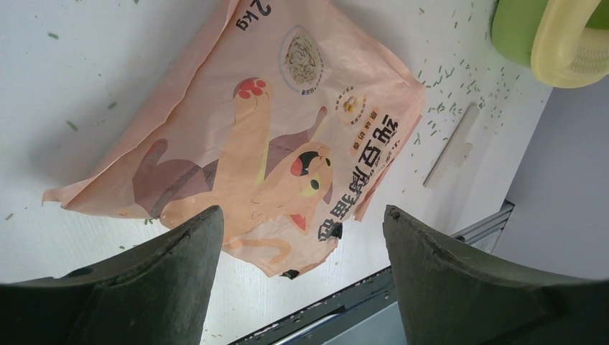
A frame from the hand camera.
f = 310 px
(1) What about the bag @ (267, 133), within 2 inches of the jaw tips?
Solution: no
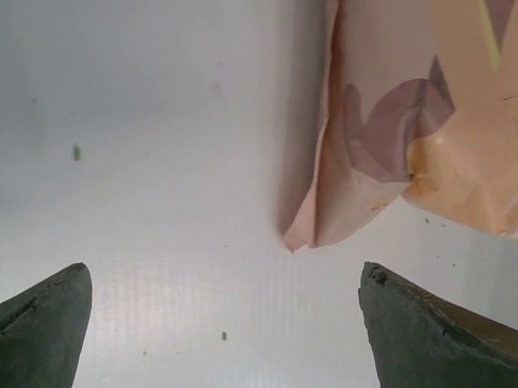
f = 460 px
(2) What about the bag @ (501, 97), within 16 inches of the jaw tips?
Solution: yes
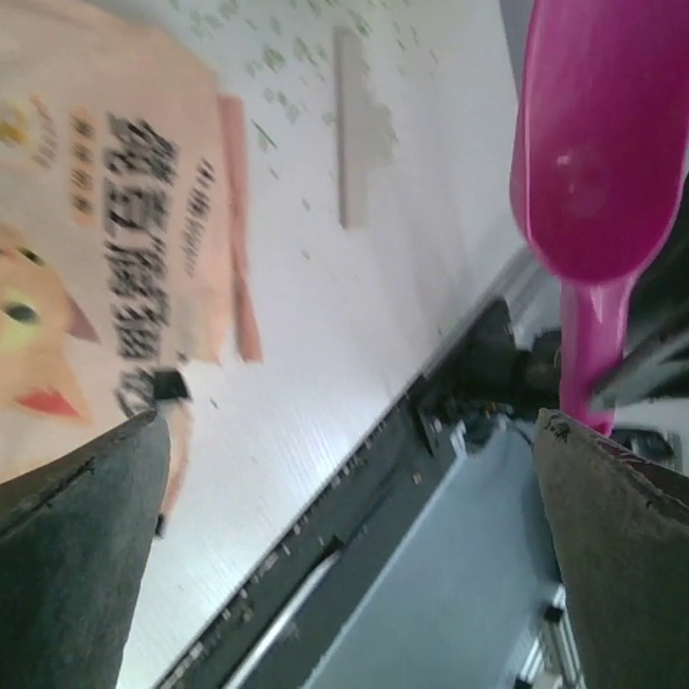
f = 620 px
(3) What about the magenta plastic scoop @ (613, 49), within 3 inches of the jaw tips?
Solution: no
